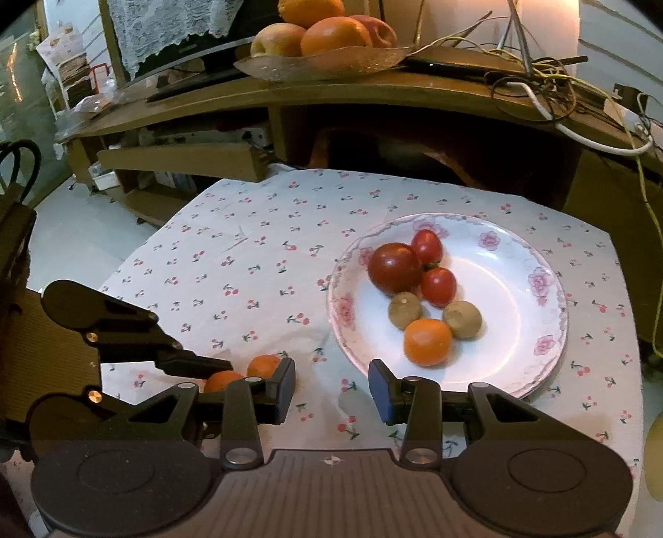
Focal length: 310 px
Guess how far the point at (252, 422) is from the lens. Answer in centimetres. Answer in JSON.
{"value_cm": 7.2}
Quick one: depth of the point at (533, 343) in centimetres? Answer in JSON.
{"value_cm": 18.2}
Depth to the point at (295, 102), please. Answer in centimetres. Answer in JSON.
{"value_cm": 34.5}
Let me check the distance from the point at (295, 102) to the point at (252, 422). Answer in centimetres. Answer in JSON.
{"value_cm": 39.3}
